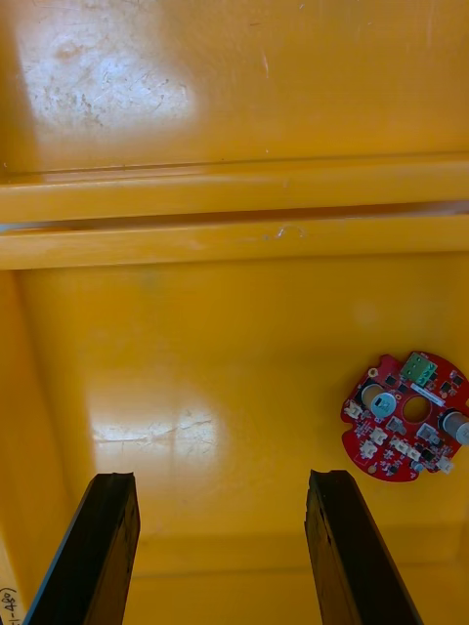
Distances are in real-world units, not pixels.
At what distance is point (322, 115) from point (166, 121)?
8.2 centimetres

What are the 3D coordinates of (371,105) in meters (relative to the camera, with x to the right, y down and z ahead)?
(0.076, -0.103, 0.198)

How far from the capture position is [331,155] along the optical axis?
206 millimetres

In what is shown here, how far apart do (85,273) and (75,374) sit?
0.07 metres

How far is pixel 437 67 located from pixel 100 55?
0.559ft

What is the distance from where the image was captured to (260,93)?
196mm

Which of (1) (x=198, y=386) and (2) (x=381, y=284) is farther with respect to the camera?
(1) (x=198, y=386)

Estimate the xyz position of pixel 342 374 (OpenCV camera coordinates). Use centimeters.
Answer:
(7.6, 4.7, 25.0)

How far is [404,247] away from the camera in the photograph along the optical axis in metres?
0.16

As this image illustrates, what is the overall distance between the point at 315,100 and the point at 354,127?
0.99 inches

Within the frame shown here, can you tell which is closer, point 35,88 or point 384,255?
point 35,88

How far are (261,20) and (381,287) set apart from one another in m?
0.16

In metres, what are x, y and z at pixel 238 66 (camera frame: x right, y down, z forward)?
(0.007, -0.119, 0.192)

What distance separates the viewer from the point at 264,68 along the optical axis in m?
0.19

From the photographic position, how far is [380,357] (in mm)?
243

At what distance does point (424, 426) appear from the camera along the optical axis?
0.25m

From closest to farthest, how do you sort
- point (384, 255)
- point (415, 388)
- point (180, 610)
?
point (384, 255) → point (415, 388) → point (180, 610)

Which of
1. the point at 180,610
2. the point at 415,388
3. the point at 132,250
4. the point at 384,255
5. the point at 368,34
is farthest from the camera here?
the point at 180,610

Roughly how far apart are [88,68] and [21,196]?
3.24 inches

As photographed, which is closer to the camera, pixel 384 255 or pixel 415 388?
pixel 384 255

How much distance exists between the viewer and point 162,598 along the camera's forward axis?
300 mm

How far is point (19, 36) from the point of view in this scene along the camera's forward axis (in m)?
0.19

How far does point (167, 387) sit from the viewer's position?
0.25 metres
